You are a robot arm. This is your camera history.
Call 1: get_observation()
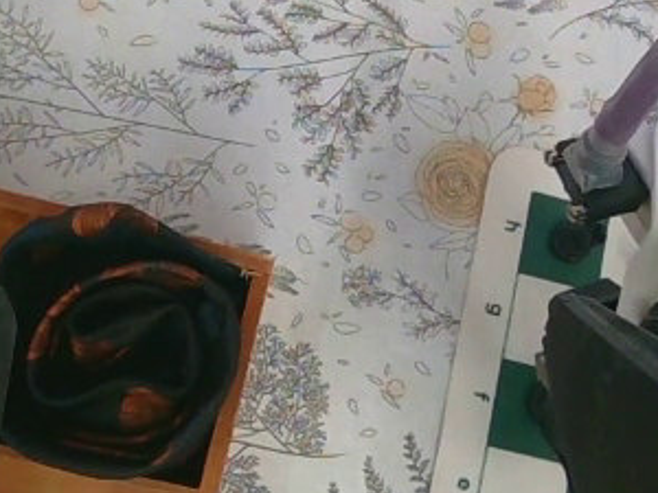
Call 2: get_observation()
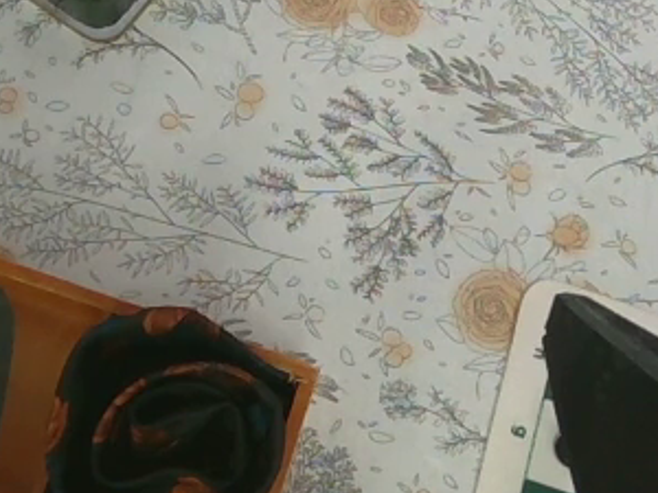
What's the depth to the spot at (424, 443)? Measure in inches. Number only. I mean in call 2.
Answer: 16.9
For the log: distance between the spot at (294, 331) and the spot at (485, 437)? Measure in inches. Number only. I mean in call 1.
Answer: 3.5
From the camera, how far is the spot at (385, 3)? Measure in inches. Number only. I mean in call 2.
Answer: 19.1
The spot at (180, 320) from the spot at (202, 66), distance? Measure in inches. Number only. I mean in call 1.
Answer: 4.9
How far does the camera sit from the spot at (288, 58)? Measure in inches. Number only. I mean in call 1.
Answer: 16.2
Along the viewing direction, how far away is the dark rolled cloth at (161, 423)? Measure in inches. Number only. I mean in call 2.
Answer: 14.4
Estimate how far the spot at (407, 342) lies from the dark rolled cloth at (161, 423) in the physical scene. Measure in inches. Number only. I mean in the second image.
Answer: 5.0
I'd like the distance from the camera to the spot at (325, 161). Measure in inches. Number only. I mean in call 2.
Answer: 18.0
